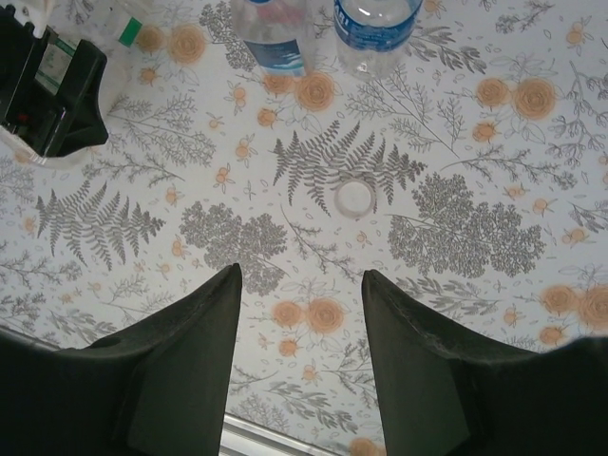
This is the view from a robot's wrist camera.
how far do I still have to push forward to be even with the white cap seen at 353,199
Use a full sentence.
The axial distance from the jaws to the white cap seen at 353,199 is 19.2 cm.

